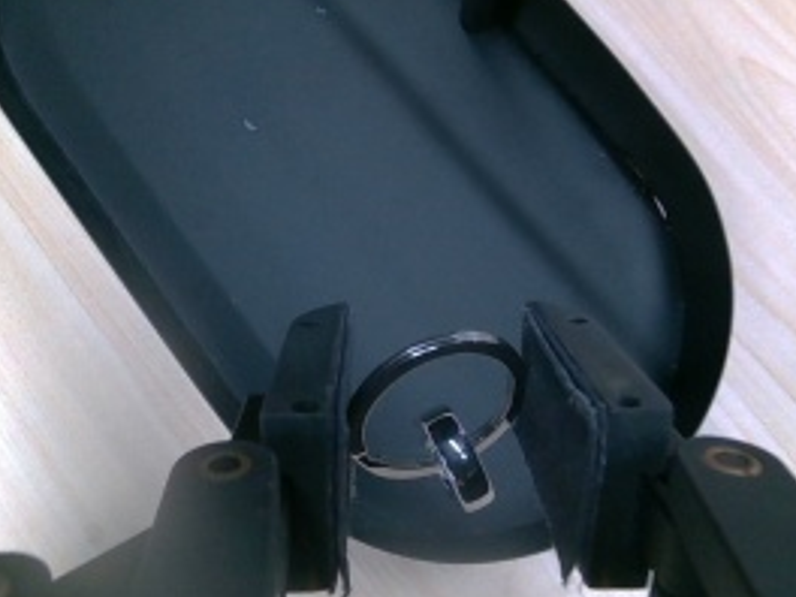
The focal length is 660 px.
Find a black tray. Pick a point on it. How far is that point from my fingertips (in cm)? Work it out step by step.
Where the fingertips would meet: at (430, 369), depth: about 11.2 cm
Black tray: at (312, 149), depth: about 22.2 cm
Ahead = object depth - fingertip depth = 22.2 - 11.2 = 11.0 cm
Right of the fingertips: about -3.1 cm
Down from the fingertips: about -6.7 cm
Straight-line distance = sqrt(ahead^2 + right^2 + down^2) = sqrt(11.0^2 + (-3.1)^2 + (-6.7)^2) = 13.2 cm
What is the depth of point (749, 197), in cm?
22.2
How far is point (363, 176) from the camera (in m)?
0.22
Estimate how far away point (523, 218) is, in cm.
21.8
